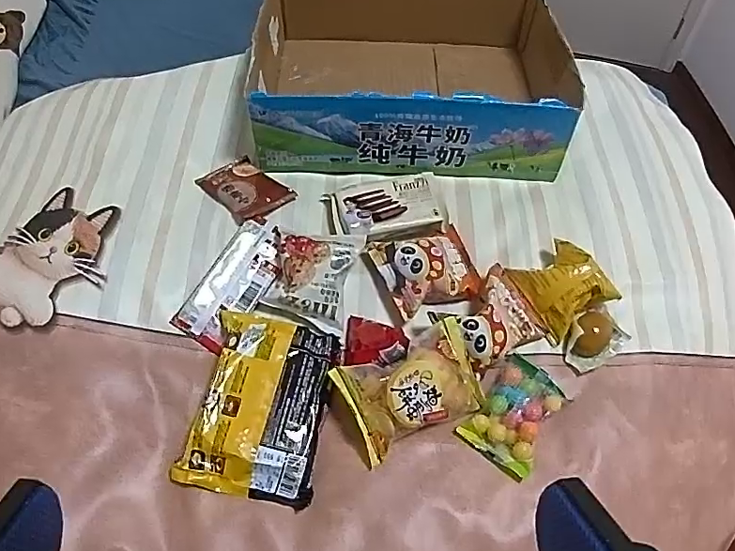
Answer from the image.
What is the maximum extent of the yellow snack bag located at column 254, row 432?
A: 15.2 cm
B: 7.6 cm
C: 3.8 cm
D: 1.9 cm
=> A: 15.2 cm
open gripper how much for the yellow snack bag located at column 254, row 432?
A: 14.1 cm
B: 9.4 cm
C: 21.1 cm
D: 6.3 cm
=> B: 9.4 cm
